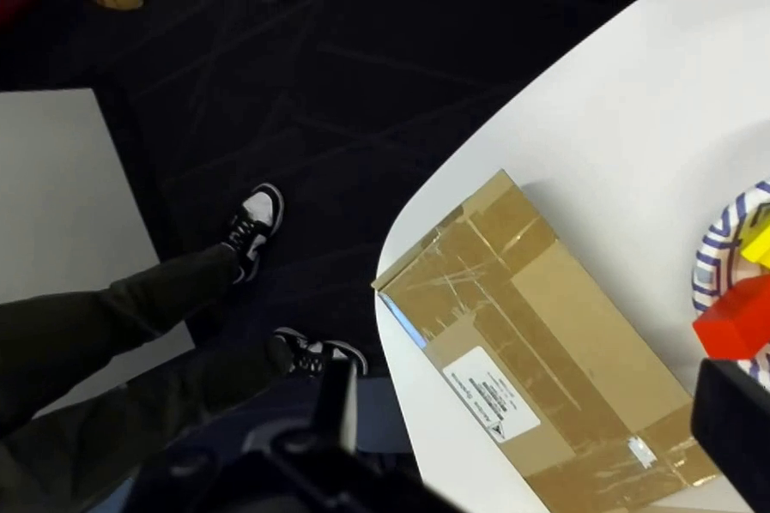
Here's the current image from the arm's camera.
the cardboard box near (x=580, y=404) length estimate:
26 cm.
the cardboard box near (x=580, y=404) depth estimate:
46 cm.
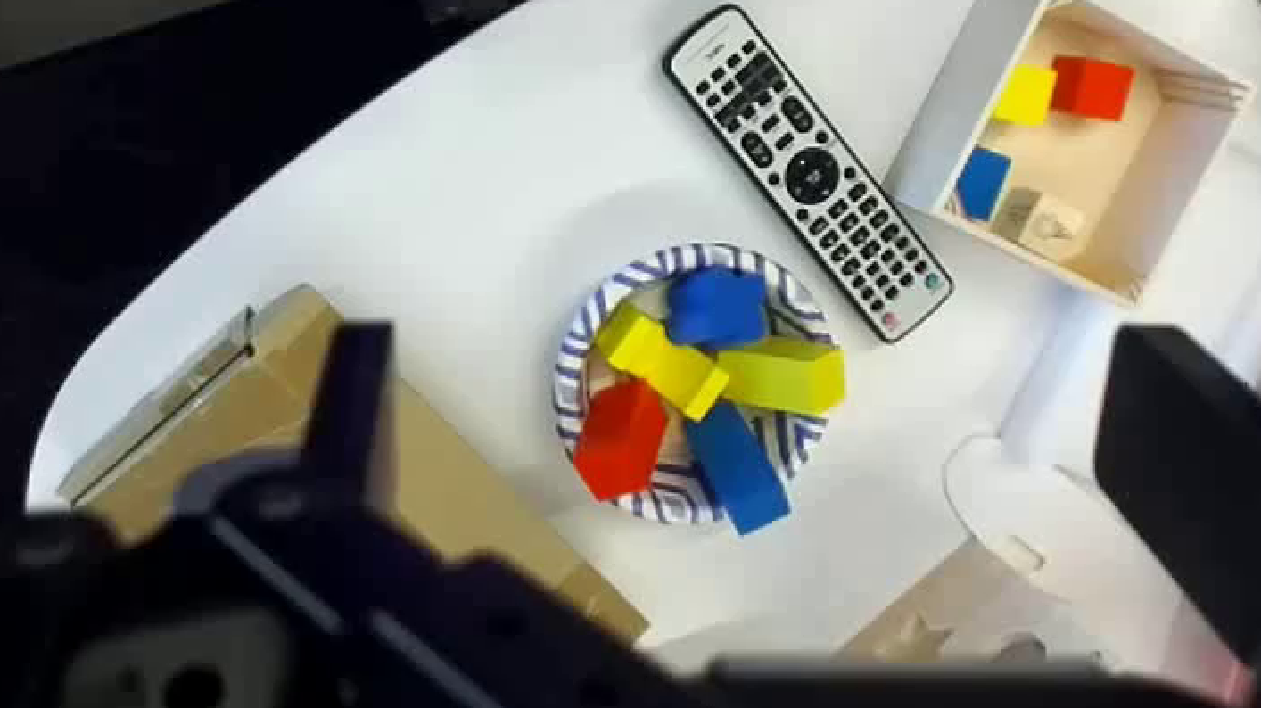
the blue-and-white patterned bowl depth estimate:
69 cm.
